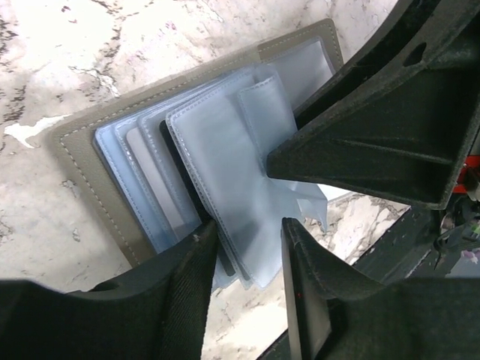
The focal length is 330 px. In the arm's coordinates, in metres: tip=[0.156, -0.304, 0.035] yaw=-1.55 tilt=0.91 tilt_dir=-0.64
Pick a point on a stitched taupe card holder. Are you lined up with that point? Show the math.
Stitched taupe card holder: pixel (82, 164)
Where the gripper would land if lowered straight down: (243, 221)
Error right in the image ≈ -0.061 m
Error up in the image ≈ 0.029 m
Image right, in the arm's axes = (cos(yaw), sin(yaw)) = (cos(-1.55), sin(-1.55)) = (0.021, -1.000)
Image up, in the arm's axes = (-sin(yaw), cos(yaw)) = (1.000, 0.021)
Move = error right * image right + error up * image up = -0.061 * (0.021, -1.000) + 0.029 * (1.000, 0.021) = (0.028, 0.062) m
Target = tip + move = (0.156, -0.304) + (0.028, 0.062) = (0.184, -0.242) m
Distance to move = sqrt(0.028^2 + 0.062^2) = 0.068 m
Lined up (within 0.02 m)? 0.068 >= 0.02, so no
